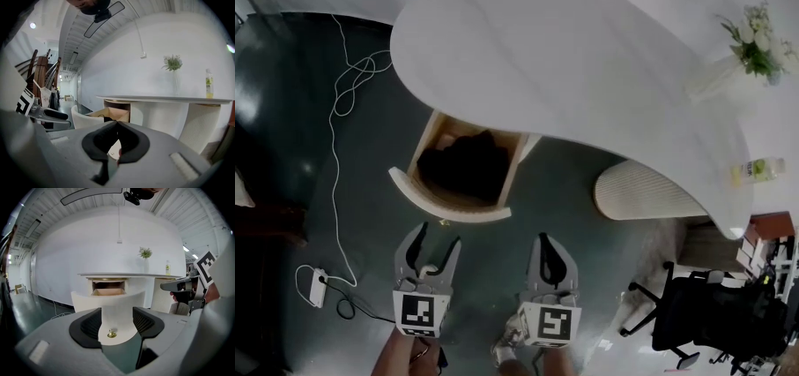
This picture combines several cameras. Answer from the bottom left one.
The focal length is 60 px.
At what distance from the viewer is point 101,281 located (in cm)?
37.0

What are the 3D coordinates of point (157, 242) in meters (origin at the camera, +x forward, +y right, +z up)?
(0.852, 0.807, 0.800)

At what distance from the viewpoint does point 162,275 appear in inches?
15.87

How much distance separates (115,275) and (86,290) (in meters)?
0.842

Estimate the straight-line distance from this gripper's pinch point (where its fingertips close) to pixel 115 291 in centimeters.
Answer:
34.3

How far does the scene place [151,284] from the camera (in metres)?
0.927

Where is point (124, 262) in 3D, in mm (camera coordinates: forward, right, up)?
(879, 105, 321)

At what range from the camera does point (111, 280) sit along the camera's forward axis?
0.366 metres

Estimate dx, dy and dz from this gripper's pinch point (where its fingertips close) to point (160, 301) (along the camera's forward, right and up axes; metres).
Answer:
(0.451, 0.517, -0.195)

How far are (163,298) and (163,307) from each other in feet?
0.388

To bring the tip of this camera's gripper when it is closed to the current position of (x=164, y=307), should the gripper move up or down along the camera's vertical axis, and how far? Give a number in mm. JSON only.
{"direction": "down", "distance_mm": 256}

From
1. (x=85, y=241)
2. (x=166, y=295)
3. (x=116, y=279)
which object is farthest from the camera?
(x=85, y=241)

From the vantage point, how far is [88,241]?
801 mm

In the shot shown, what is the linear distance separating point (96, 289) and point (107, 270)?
1.690 ft

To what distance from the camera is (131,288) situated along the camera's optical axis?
915 millimetres

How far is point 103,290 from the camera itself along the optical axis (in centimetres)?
43.6

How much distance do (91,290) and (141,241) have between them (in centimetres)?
112.3

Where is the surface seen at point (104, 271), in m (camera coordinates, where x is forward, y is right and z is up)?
(0.883, -0.219, 0.169)

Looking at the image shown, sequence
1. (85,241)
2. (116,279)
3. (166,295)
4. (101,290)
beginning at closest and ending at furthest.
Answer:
(116,279) → (101,290) → (166,295) → (85,241)

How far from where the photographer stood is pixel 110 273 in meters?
0.276

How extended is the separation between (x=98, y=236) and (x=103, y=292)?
0.997 metres

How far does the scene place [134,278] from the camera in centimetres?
89.5

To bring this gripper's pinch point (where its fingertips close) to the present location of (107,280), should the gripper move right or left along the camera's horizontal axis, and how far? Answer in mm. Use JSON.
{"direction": "left", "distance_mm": 77}

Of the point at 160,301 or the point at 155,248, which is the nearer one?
the point at 160,301

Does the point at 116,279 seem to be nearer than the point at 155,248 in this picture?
Yes

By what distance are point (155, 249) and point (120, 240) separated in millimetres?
693
